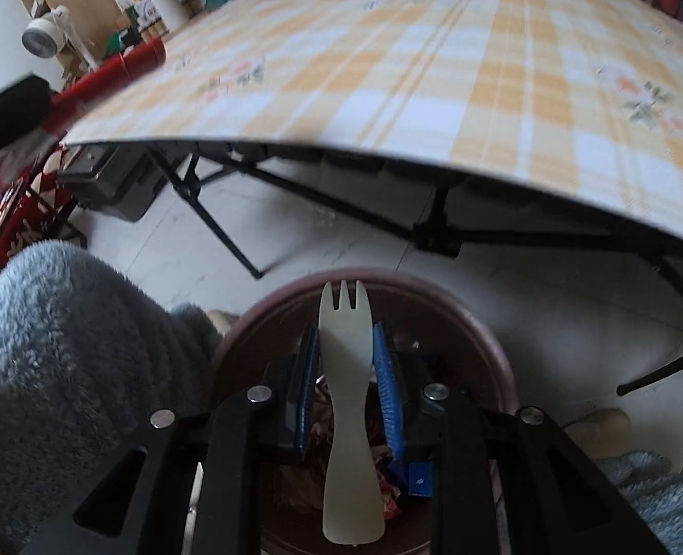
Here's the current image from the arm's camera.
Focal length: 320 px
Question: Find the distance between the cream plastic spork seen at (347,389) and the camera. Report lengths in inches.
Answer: Estimated at 4.6 in.

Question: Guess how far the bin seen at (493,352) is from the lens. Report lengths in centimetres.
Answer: The camera is 21.1 cm from the bin seen at (493,352).

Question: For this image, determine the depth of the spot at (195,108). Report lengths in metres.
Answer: The camera is 0.185 m from the spot at (195,108).

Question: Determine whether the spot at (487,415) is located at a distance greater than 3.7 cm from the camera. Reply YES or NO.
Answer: YES.

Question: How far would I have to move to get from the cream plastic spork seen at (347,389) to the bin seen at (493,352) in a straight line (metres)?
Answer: They're about 0.145 m apart.

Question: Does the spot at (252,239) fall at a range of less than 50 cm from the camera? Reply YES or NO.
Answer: NO.

